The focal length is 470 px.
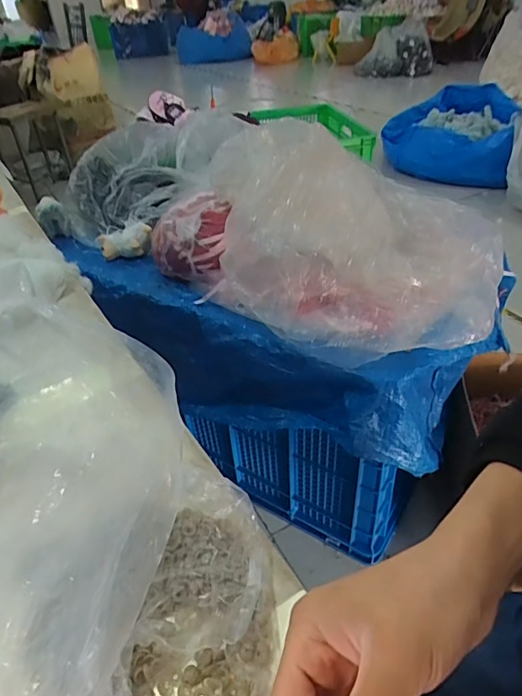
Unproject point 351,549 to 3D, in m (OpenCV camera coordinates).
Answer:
(0.198, 0.441, 1.038)

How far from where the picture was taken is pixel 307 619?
0.758ft

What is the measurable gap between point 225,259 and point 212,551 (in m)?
0.581

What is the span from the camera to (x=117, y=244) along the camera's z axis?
42.24 inches

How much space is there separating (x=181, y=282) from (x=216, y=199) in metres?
0.182

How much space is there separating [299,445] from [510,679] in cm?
58.9

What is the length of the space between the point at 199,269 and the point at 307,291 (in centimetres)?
24.6

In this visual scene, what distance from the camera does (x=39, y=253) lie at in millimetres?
670

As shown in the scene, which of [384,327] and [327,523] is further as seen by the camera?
[327,523]

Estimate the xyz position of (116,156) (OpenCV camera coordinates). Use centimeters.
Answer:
(-36.7, -48.7, 120.7)

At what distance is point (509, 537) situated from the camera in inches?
10.23

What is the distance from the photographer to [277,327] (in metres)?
0.796

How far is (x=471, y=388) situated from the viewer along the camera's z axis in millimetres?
1208

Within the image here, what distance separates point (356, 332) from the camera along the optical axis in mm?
785

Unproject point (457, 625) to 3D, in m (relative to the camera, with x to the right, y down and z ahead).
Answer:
(0.088, 0.124, 0.213)

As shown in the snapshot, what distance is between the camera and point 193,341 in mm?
941

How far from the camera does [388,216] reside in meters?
0.952

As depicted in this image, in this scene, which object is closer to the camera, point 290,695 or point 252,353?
point 290,695

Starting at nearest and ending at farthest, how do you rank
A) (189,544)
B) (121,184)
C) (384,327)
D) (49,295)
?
(189,544), (49,295), (384,327), (121,184)

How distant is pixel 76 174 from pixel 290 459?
85.6 cm

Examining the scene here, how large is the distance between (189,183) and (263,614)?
1103mm

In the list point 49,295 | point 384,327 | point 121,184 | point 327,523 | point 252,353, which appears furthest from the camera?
point 121,184
